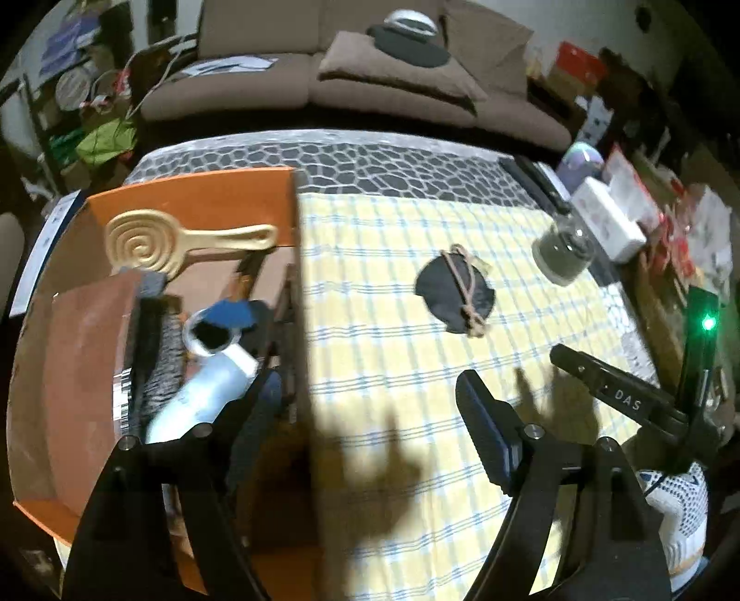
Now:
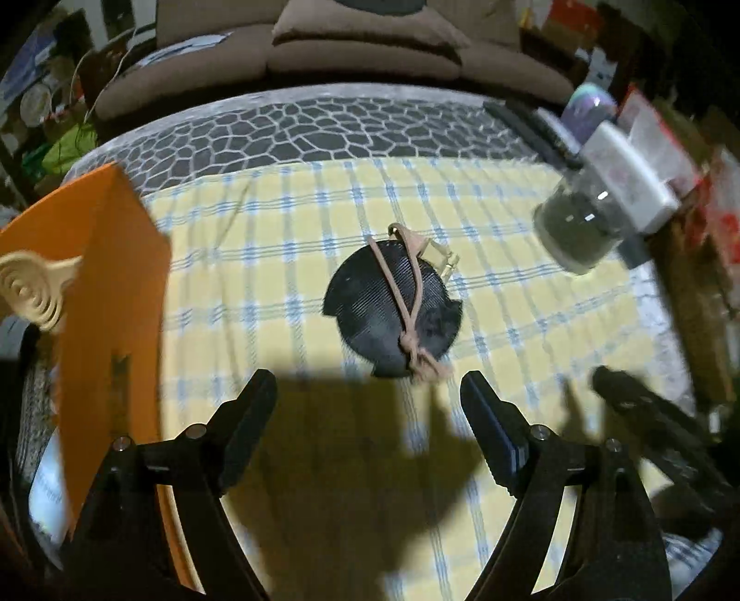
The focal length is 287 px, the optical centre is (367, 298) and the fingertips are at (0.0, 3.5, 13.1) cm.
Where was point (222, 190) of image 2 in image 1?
[329, 206]
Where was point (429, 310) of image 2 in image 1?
[477, 294]
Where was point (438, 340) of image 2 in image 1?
[483, 311]
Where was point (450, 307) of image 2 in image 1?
[489, 293]
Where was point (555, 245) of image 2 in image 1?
[546, 266]
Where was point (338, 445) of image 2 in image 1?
[431, 371]
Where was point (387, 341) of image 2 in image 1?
[454, 310]
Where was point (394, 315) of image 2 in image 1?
[458, 295]
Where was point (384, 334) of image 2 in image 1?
[452, 306]
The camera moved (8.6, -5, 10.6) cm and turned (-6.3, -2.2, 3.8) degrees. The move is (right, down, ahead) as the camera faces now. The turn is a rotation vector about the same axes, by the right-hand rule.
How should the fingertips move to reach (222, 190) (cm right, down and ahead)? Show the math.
In image 1: (329, 206)
Lens distortion: too large to triangulate
Depth by eye ≈ 21.6 cm
Right of the camera ≈ -12.8 cm
Down from the camera ≈ -9.5 cm
From the fingertips = (right, down, depth) - fingertips = (-12.8, -9.5, 21.6) - (0.0, 3.5, 13.1) = (-12.8, -13.0, 8.5) cm
Would closing now pinch that exact spot? no
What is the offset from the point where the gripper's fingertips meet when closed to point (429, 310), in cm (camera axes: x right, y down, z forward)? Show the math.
In image 1: (477, 294)
Lens distortion: too large to triangulate
Depth by eye ≈ 16.5 cm
Right of the camera = (x - centre x) * depth / focal length = (429 - 367) * 16.5 / 287 = 3.6 cm
Down from the camera = (y - centre y) * depth / focal length = (310 - 298) * 16.5 / 287 = 0.7 cm
From the fingertips = (right, down, depth) - fingertips = (3.6, 0.7, 16.5) - (0.0, 3.5, 13.1) = (3.6, -2.8, 3.4) cm
Would closing now pinch that exact spot? no
